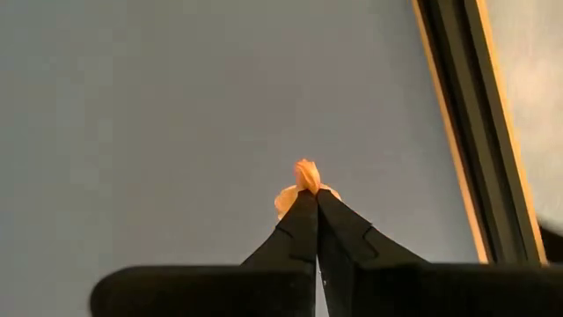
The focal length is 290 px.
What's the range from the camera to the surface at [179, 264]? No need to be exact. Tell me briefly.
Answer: From where the picture was taken, the surface at [179, 264] is about 20 centimetres away.
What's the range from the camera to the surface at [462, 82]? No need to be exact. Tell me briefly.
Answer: From where the picture was taken, the surface at [462, 82] is about 16 centimetres away.
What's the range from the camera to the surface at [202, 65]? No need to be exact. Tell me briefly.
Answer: From where the picture was taken, the surface at [202, 65] is about 18 centimetres away.
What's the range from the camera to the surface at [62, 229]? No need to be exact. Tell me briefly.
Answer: From where the picture was taken, the surface at [62, 229] is about 20 centimetres away.
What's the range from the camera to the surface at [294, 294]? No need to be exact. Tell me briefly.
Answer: From where the picture was taken, the surface at [294, 294] is about 4 centimetres away.
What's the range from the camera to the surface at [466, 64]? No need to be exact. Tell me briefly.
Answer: From where the picture was taken, the surface at [466, 64] is about 16 centimetres away.
